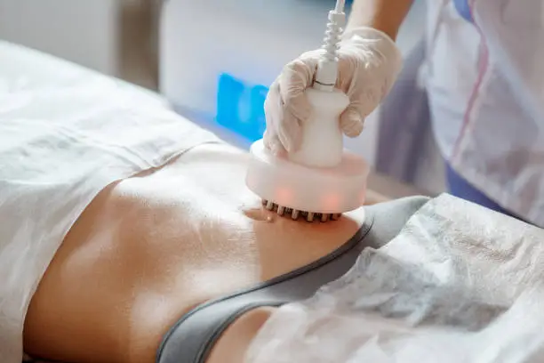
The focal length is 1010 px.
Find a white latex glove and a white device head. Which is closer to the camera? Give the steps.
White latex glove: pixel (354, 79), depth ≈ 88.2 cm
White device head: pixel (307, 184), depth ≈ 80.1 cm
Depths: 80.1 < 88.2
Closer: white device head
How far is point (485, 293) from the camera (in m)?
0.760
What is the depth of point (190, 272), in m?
0.787
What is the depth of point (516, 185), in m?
1.045
